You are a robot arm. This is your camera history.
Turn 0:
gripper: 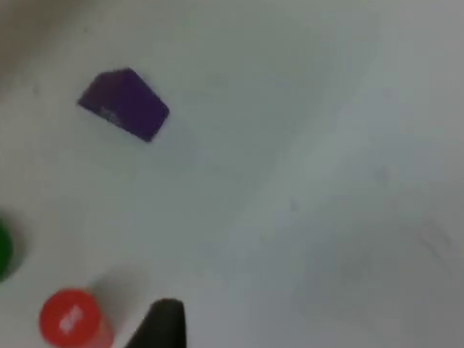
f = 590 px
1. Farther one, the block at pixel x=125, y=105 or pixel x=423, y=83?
pixel x=423, y=83
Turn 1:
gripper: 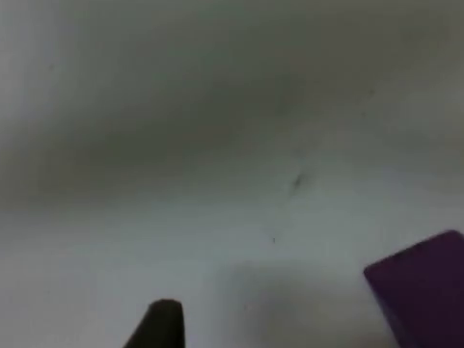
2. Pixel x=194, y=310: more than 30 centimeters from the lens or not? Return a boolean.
false
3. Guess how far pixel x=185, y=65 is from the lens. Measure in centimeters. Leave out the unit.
17.8
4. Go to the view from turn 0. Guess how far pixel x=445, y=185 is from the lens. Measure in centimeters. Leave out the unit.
40.1
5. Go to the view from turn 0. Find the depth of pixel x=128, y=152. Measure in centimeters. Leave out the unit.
38.5
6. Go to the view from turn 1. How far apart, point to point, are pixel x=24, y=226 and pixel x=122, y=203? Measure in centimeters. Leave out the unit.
2.9
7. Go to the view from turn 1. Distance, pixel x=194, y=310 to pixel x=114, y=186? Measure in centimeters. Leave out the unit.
4.2
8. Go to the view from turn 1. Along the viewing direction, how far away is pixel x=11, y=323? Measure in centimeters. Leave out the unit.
15.9
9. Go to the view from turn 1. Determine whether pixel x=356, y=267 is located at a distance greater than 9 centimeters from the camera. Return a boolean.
true
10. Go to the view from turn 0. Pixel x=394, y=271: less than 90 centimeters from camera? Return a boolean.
true
